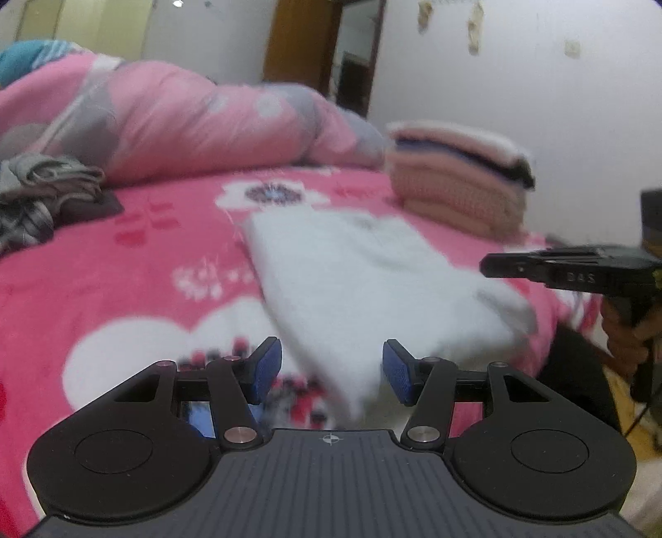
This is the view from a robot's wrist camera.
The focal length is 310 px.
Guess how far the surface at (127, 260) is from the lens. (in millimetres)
288 mm
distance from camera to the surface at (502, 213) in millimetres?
536 mm
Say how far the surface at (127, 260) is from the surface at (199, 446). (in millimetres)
311 mm
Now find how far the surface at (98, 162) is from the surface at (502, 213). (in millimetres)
808 mm
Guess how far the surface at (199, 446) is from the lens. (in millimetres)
54 mm
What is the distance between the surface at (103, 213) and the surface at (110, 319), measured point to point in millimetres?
300 mm
